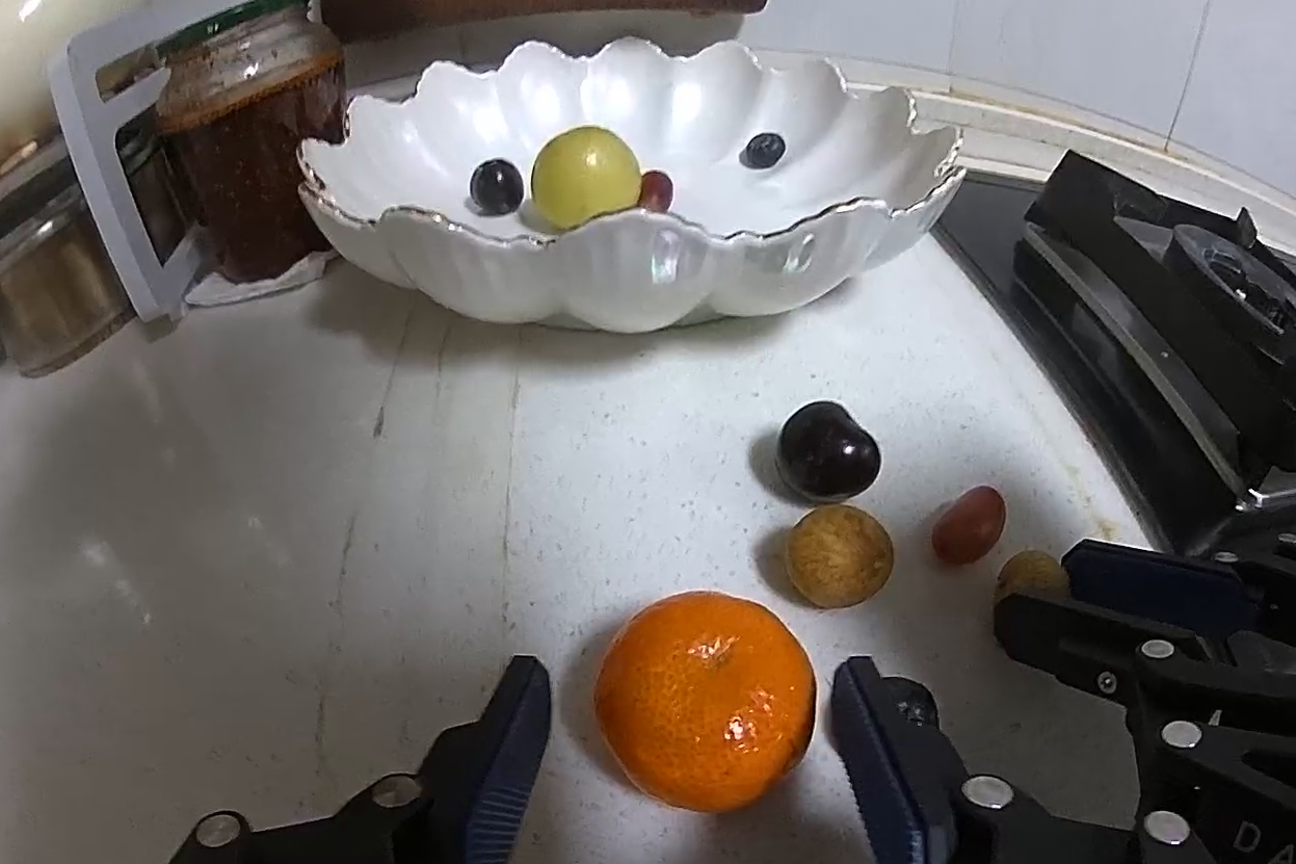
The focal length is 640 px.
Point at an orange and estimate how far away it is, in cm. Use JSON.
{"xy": [706, 688], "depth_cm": 11.2}
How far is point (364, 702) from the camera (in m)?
0.140
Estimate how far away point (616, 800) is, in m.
0.130
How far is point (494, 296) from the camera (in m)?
0.178
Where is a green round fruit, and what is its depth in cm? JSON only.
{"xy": [584, 172], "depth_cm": 23.7}
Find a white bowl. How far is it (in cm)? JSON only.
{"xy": [746, 242], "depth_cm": 16.2}
